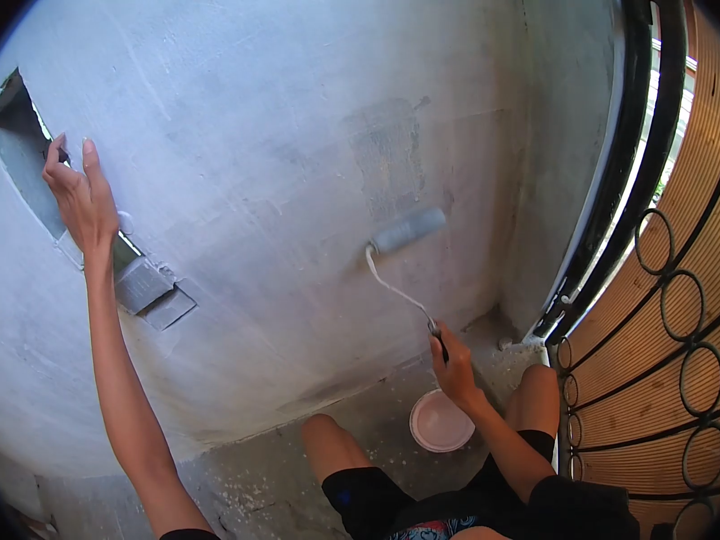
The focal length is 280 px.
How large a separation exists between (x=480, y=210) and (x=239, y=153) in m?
0.406

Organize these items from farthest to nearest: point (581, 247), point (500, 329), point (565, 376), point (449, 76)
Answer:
point (500, 329) → point (565, 376) → point (581, 247) → point (449, 76)

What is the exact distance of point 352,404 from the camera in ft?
2.685

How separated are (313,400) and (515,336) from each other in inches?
25.69

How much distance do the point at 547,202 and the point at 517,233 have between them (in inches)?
5.57

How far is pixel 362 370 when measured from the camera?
29.51 inches

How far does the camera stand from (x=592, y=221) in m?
0.387

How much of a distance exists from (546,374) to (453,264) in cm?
34.9

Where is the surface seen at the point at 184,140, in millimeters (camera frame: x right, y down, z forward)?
(-176, -130, 215)

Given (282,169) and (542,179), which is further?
(542,179)

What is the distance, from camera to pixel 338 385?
75.6 centimetres

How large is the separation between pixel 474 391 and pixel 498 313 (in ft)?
1.628

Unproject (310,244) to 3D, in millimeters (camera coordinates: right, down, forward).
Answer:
(-69, -35, 379)

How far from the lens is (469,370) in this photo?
0.424m

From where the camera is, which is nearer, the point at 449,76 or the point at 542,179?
the point at 449,76

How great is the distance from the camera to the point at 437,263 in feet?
1.742

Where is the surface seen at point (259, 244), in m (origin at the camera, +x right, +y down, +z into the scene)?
(-0.131, -0.033, 0.344)

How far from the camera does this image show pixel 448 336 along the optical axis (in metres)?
0.438

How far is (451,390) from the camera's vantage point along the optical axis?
16.62 inches

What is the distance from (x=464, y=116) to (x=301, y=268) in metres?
0.319

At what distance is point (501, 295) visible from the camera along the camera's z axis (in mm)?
760

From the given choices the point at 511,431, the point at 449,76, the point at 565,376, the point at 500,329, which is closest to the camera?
the point at 449,76

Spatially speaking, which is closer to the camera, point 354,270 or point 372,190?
point 372,190
